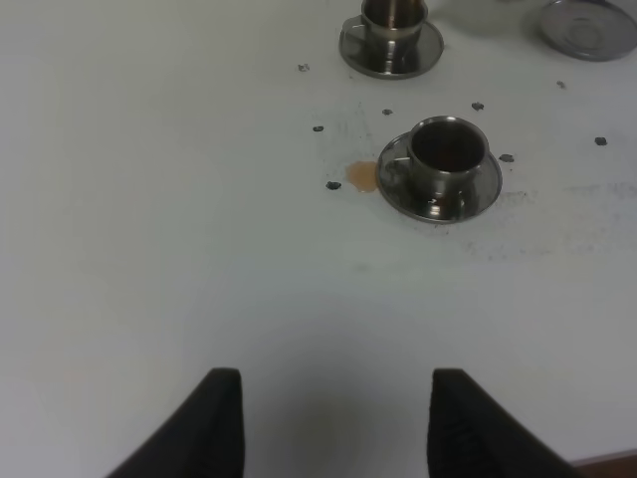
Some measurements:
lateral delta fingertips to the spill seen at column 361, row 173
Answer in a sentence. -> I'd say 2.8 cm right.
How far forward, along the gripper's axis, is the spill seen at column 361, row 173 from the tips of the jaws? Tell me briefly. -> 34.4 cm.
